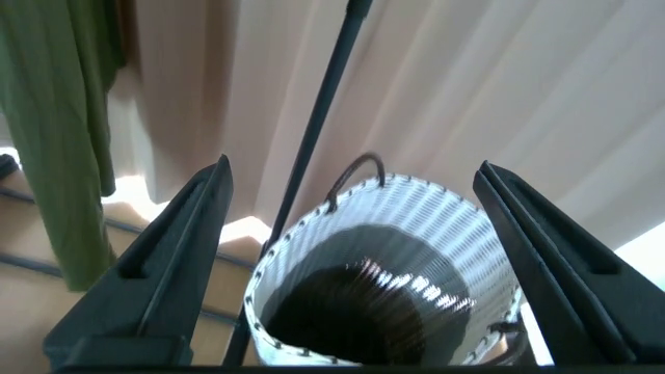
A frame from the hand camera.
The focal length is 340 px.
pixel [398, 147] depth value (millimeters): 737
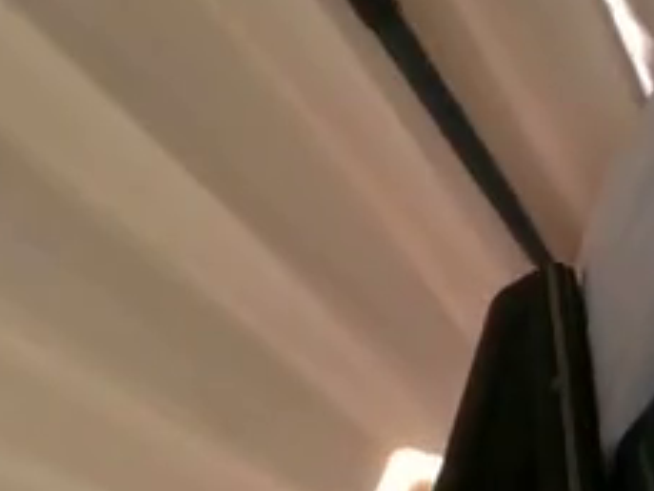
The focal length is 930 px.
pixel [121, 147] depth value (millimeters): 836
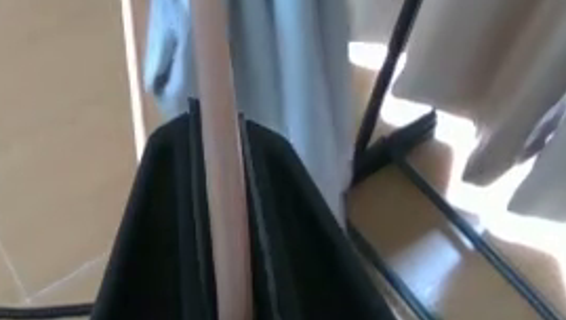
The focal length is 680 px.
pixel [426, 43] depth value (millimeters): 1204
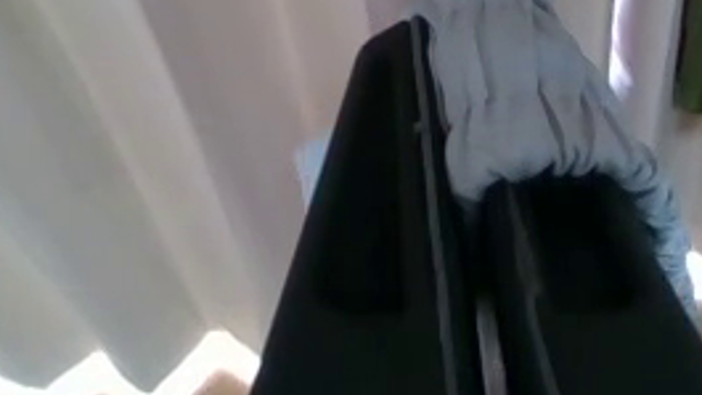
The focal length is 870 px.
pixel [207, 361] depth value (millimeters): 1256
